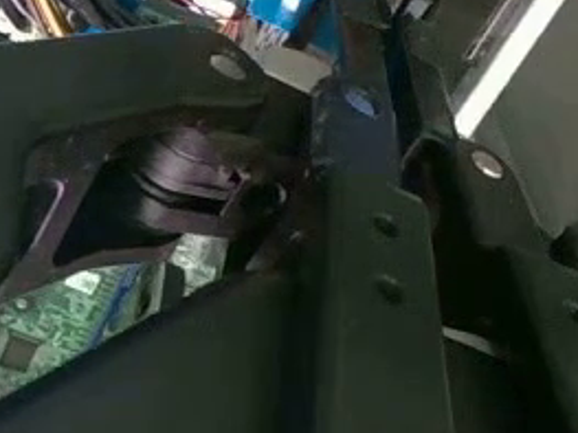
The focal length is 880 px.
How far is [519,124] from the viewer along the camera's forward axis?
292mm

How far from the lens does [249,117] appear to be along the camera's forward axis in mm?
109

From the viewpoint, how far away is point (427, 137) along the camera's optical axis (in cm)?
12.6

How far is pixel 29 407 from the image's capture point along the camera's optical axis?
0.07 metres

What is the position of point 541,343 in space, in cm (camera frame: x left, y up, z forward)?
(-2.5, -1.2, 8.7)

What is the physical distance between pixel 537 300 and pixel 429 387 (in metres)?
0.02

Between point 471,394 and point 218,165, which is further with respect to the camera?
point 218,165

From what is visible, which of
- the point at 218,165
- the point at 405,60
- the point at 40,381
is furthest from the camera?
the point at 405,60

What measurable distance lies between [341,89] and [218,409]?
5.7cm

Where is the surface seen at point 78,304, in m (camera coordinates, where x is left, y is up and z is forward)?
(0.093, -0.038, 0.399)

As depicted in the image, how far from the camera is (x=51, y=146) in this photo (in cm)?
8.7

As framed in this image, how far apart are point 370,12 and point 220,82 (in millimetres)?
50

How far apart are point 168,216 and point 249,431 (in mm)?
43

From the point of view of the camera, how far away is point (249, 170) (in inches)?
4.43

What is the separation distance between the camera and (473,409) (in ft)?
0.28

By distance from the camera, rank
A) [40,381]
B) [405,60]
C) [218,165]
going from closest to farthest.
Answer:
1. [40,381]
2. [218,165]
3. [405,60]

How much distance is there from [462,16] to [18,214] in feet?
0.39

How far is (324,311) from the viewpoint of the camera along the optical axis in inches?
3.04

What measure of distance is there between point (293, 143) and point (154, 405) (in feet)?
0.17

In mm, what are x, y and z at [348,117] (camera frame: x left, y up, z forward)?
(-8, 13, 111)

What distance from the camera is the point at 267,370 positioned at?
7.8 centimetres

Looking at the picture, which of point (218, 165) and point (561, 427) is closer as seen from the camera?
point (561, 427)
